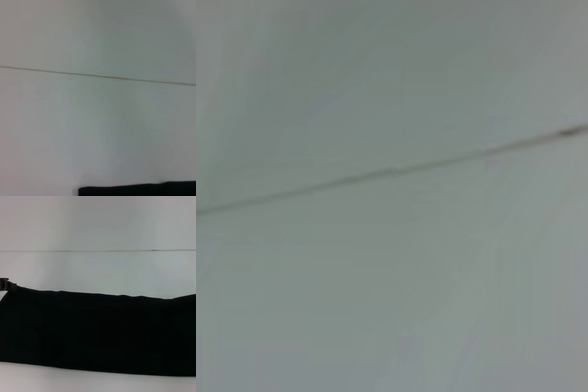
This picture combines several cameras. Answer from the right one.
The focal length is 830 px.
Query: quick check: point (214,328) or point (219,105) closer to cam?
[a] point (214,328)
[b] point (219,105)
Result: a
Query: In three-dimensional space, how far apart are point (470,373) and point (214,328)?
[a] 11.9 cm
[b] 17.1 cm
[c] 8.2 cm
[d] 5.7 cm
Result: b
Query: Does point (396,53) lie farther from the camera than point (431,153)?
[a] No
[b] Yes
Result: b
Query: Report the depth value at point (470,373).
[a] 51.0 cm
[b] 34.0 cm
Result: b
